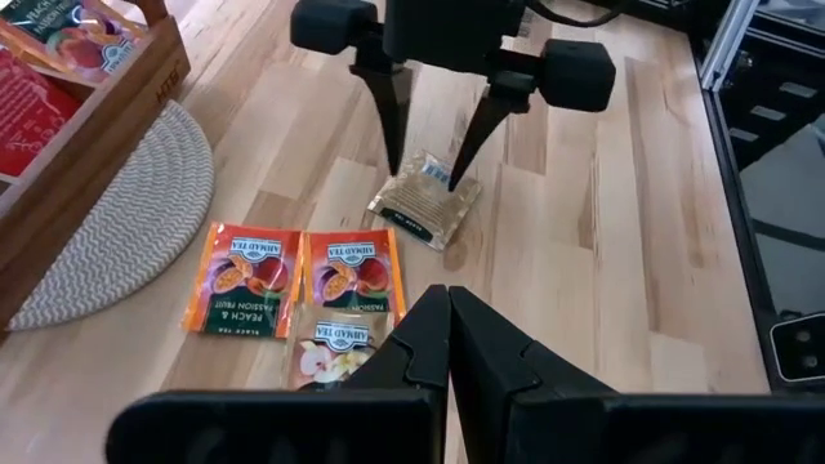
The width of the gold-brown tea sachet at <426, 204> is 2.6in.
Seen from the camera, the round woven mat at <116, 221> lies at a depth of 10.6in.
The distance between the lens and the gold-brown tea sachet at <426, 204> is 12.9in.
